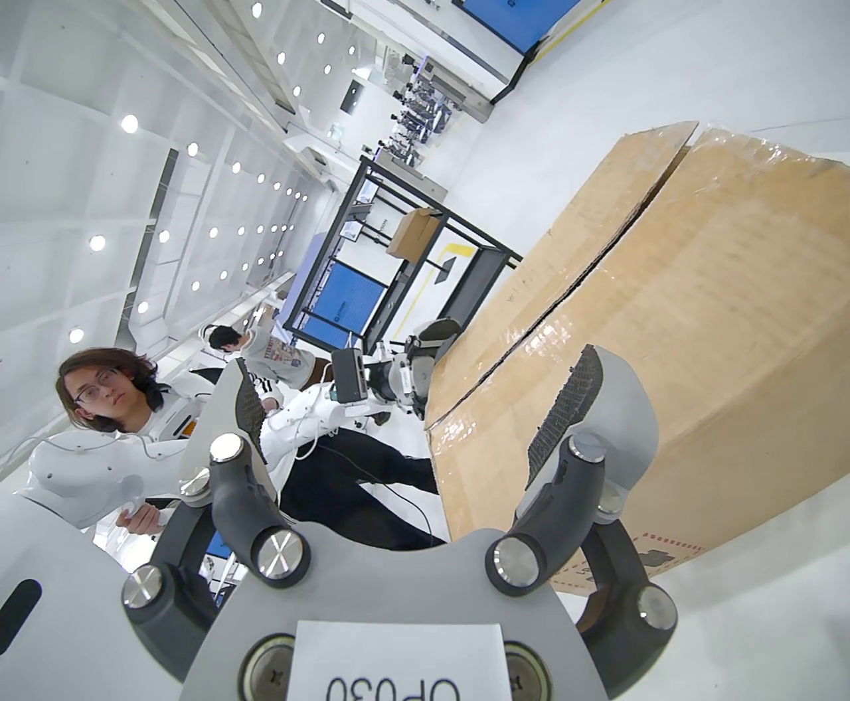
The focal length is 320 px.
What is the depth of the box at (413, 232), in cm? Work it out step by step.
Real size ≈ 23.2 cm
Opposite edges: (401, 258), (426, 208)
Size in the image = √((426 − 401)² + (258 − 208)²) = 56 px
Distance from the camera = focal length × real size / size in the image = 320 × 23.2 / 56 = 132.6 cm
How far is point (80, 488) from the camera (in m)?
0.408
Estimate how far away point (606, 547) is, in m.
0.074
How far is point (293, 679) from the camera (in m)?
0.042
